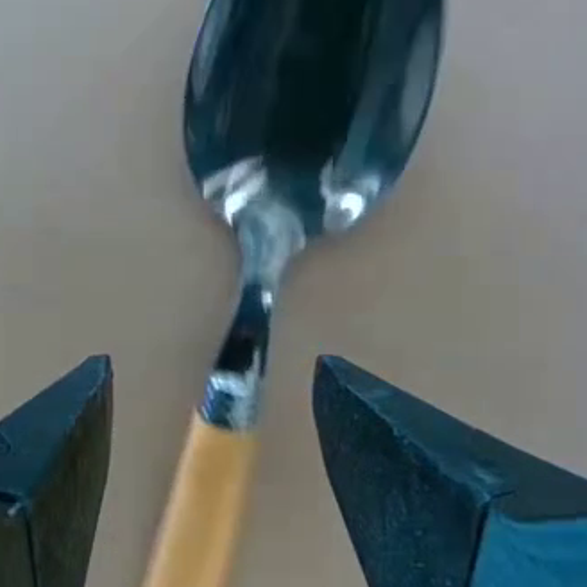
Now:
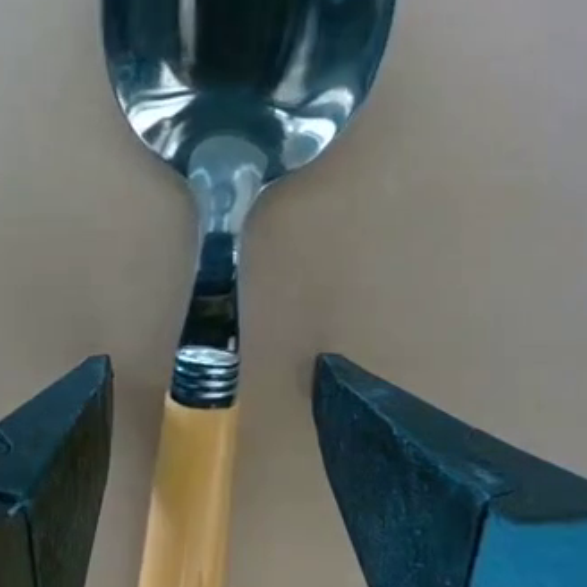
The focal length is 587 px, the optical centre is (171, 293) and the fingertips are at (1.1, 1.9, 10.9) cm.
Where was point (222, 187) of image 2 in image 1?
[266, 244]
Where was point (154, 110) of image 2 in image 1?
[215, 182]
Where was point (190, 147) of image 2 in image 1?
[242, 211]
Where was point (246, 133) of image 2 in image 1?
[293, 199]
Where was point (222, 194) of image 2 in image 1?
[265, 250]
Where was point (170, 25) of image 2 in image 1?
[245, 115]
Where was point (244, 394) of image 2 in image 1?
[267, 423]
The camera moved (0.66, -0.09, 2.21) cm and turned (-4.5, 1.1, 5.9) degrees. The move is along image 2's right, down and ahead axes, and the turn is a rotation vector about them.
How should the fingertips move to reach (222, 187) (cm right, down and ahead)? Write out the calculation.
Same point in image 1: (266, 244)
Lens distortion: small
Without the rotation = (266, 244) rotated by (4.5, -1.1, -5.9) degrees = (247, 188)
Shift in x = 247 - 222 = 25 px
Pixels from centre = 247 - 171 = 76 px
Depth = (focal length * move right - pixels from centre * move ahead) / shift = (587 * 0.66 - 76 * 2.21) / 25 = (387.42 - 167.96) / 25 = 219.46 / 25 = 8.8 cm
Right of the camera = (x - centre x) * depth / focal length = (222 - 171) * 8.8 / 587 = 0.8 cm
Down from the camera = (y - centre y) * depth / focal length = (187 - 293) * 8.8 / 587 = -1.6 cm
Offset = (right, down, depth) - fingertips = (0.8, -1.6, 8.8) - (1.1, 1.9, 10.9) = (-0.3, -3.5, -2.1) cm
If I closed now, would that point be between the fingertips? no
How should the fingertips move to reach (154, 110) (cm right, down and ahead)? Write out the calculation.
Same point in image 1: (215, 182)
Lens distortion: small
Without the rotation = (215, 182) rotated by (4.5, -1.1, -5.9) degrees = (190, 130)
Shift in x = 190 - 154 = 36 px
Pixels from centre = 190 - 171 = 19 px
Depth = (focal length * move right - pixels from centre * move ahead) / shift = (587 * 0.66 - 19 * 2.21) / 36 = (387.42 - 41.99) / 36 = 345.43 / 36 = 9.6 cm
Right of the camera = (x - centre x) * depth / focal length = (154 - 171) * 9.6 / 587 = -0.3 cm
Down from the camera = (y - centre y) * depth / focal length = (110 - 293) * 9.6 / 587 = -3.0 cm
Offset = (right, down, depth) - fingertips = (-0.3, -3.0, 9.6) - (1.1, 1.9, 10.9) = (-1.4, -4.9, -1.3) cm
If I closed now, would that point be between the fingertips? no
